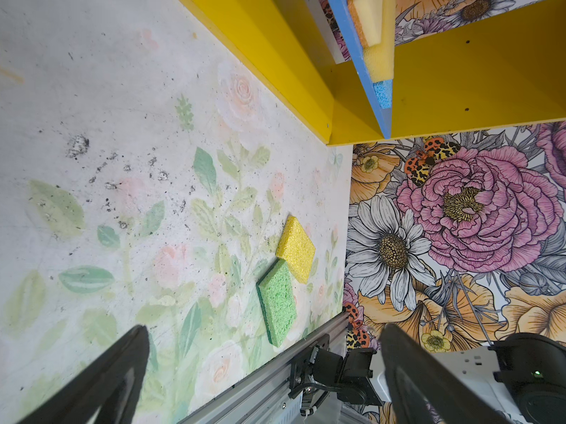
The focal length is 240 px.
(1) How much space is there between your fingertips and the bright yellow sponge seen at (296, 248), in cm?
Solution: 35.6 cm
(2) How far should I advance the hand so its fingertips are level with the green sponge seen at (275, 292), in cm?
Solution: 21.8 cm
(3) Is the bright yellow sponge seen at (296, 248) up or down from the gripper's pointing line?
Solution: down
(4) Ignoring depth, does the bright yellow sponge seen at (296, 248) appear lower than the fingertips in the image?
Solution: no
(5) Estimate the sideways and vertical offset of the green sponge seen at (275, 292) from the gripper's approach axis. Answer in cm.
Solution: right: 1.9 cm, down: 19.9 cm
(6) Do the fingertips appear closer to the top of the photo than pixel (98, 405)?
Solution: yes
